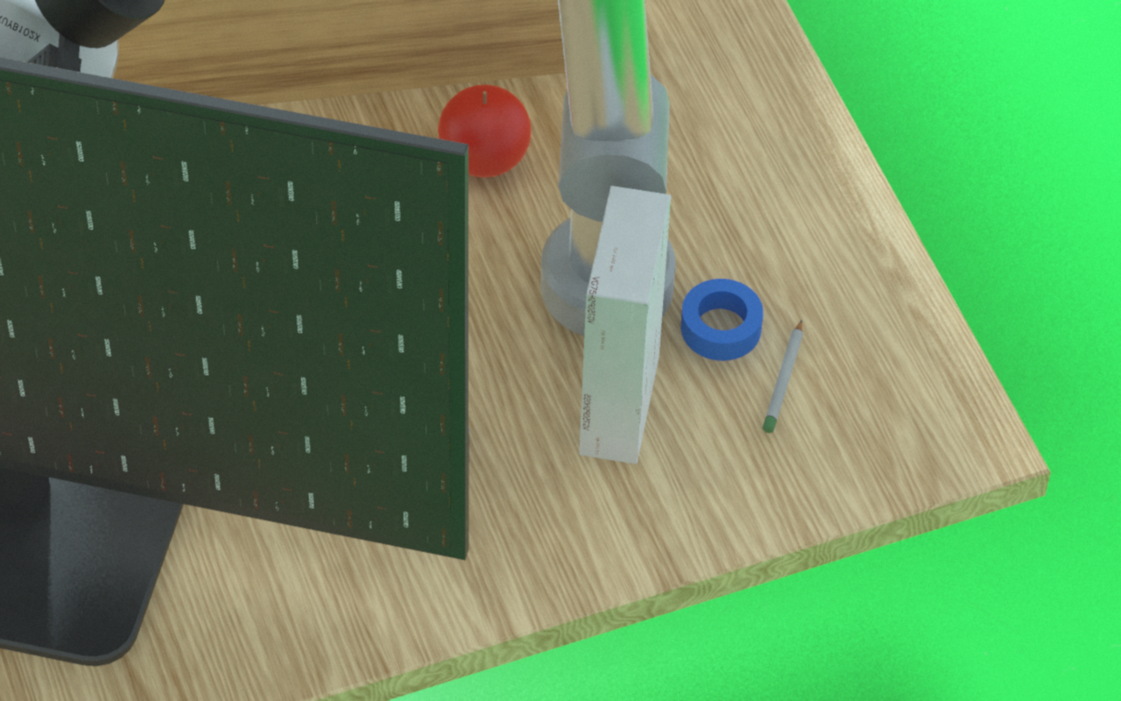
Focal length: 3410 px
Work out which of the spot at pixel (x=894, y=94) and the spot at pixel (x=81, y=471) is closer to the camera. The spot at pixel (x=81, y=471)
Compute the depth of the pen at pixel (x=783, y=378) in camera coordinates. 2.19 m
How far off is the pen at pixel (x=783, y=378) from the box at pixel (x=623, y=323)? 0.18 m
